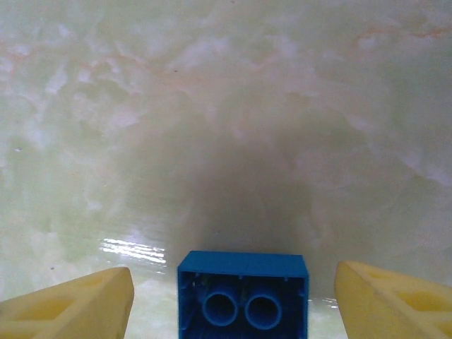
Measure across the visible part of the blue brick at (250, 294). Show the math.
True size ≈ 4.7 cm
Opposite edges: (178, 294), (308, 294)
Apparent size = 308 − 178 = 130 px
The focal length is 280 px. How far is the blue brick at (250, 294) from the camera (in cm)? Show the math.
Distance from the camera = focal length × true size / apparent size = 280 × 4.7 / 130 = 10.1 cm
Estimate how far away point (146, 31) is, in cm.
12.3
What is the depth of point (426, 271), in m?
0.111
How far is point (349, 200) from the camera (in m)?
0.114
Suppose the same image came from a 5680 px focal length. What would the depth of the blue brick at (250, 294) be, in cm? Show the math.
Distance from the camera = focal length × true size / apparent size = 5680 × 4.7 / 130 = 205.4 cm
